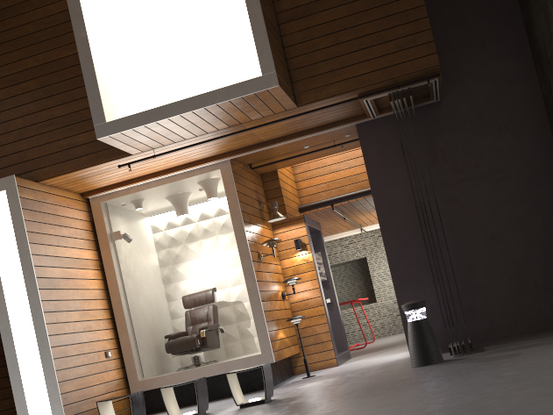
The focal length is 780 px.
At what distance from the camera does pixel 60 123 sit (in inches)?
369

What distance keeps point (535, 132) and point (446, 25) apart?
1737 mm

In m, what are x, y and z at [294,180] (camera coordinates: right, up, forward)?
(0.29, 0.45, 13.07)

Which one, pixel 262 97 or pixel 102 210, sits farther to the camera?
pixel 102 210

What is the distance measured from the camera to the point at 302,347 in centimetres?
1040

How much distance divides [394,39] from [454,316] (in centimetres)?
339

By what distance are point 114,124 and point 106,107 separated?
0.85ft

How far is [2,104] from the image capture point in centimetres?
957

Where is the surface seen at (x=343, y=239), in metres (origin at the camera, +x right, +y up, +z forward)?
(1.69, -0.81, 19.38)

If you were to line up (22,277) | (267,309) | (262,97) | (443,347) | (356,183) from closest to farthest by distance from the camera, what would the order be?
(262,97)
(22,277)
(443,347)
(267,309)
(356,183)

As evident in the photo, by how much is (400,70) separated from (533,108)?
2060 millimetres

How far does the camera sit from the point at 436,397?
535 cm

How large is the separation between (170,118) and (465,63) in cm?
391

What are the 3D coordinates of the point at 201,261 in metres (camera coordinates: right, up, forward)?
(-1.15, -0.82, 11.88)

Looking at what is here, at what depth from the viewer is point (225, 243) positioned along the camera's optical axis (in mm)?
11806

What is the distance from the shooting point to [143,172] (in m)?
10.1

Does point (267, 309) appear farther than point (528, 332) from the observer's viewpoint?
Yes

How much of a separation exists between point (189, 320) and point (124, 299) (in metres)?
1.28

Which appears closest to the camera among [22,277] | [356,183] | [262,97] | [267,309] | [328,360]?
[262,97]

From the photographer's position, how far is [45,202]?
9441 millimetres

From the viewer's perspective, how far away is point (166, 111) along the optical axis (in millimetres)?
8076

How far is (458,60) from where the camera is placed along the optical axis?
32.2ft

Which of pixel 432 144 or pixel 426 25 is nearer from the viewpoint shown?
pixel 426 25
